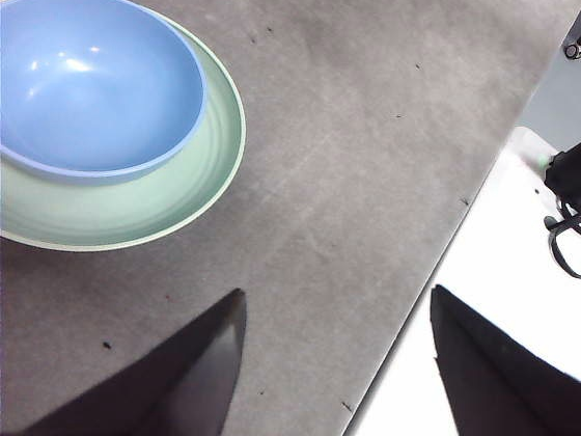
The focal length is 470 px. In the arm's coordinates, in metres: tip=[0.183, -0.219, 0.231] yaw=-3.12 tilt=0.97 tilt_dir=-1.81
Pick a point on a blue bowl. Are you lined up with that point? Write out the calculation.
Blue bowl: pixel (105, 82)
Going straight down, the gripper lands at: (222, 408)
Offset right in the image ~ -0.107 m
Offset up in the image ~ 0.183 m
Image right, in the arm's axes = (cos(yaw), sin(yaw)) = (cos(-3.12), sin(-3.12)) = (-1.000, -0.022)
Image up, in the arm's axes = (-sin(yaw), cos(yaw)) = (0.022, -1.000)
Move = offset right * image right + offset up * image up = -0.107 * (-1.000, -0.022) + 0.183 * (0.022, -1.000) = (0.111, -0.181) m
Goal = tip + move = (0.183, -0.219) + (0.111, -0.181) = (0.294, -0.400) m
Length of the move = sqrt(0.111**2 + (-0.181)**2) = 0.212 m
Lined up (within 0.02 m)? 0.212 >= 0.02, so no
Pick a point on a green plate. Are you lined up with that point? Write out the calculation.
Green plate: pixel (52, 215)
Going straight down, the gripper lands at: (222, 408)
Offset right in the image ~ -0.111 m
Offset up in the image ~ 0.086 m
Image right, in the arm's axes = (cos(yaw), sin(yaw)) = (cos(-3.12), sin(-3.12)) = (-1.000, -0.022)
Image up, in the arm's axes = (-sin(yaw), cos(yaw)) = (0.022, -1.000)
Move = offset right * image right + offset up * image up = -0.111 * (-1.000, -0.022) + 0.086 * (0.022, -1.000) = (0.113, -0.084) m
Goal = tip + move = (0.183, -0.219) + (0.113, -0.084) = (0.296, -0.303) m
Length of the move = sqrt(0.113**2 + (-0.084)**2) = 0.141 m
Lined up (within 0.02 m)? 0.141 >= 0.02, so no
